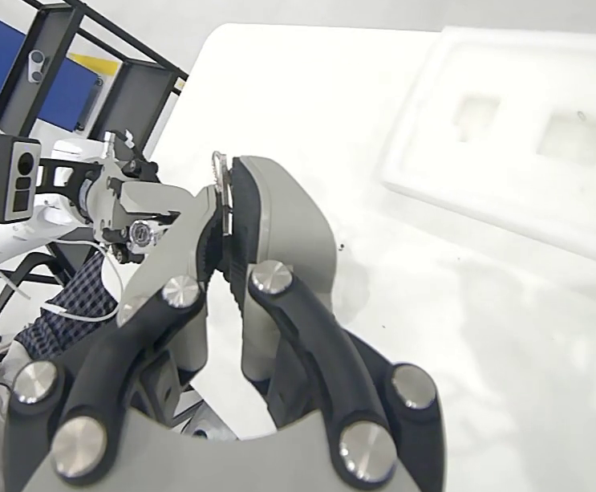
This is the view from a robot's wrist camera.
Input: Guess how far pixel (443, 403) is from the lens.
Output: 17.3 inches
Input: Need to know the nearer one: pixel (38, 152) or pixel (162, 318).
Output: pixel (162, 318)
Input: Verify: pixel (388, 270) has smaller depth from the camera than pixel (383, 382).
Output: no
